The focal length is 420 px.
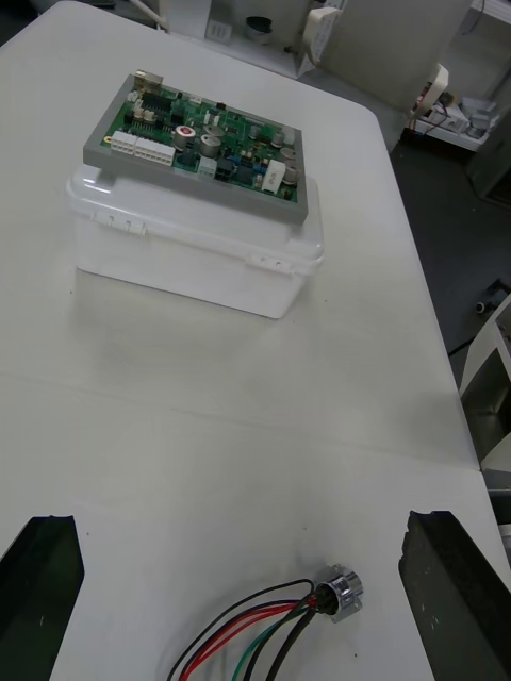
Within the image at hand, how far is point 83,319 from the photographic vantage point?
415 millimetres

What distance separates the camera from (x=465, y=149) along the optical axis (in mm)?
2850

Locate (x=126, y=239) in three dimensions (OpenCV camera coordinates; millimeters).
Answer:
(-120, -95, 398)

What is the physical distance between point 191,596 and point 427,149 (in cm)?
319.5

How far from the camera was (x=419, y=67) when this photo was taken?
1626 mm

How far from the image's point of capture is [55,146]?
56.2 centimetres

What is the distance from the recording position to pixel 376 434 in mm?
443

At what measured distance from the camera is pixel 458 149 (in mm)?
2864

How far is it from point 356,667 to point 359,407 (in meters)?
0.23

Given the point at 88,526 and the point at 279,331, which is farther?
the point at 279,331

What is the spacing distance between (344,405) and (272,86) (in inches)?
30.33

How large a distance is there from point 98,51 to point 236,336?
2.178ft

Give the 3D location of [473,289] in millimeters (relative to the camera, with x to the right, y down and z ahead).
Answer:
(1047, -232, 1966)

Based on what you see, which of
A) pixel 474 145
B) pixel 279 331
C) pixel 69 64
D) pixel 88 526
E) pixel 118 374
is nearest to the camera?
pixel 88 526

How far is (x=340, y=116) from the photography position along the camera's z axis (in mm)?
924

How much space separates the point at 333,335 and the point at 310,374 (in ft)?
0.24

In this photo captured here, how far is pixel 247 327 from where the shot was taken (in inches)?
18.69

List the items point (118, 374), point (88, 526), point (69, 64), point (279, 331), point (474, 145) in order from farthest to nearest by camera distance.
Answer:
point (474, 145) > point (69, 64) > point (279, 331) > point (118, 374) > point (88, 526)

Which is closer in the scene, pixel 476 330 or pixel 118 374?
pixel 118 374

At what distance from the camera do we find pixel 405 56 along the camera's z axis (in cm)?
161.2

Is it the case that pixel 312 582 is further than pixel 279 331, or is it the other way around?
pixel 279 331

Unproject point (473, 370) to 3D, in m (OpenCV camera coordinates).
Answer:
(0.292, 0.042, 0.548)

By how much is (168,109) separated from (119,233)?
0.14 m
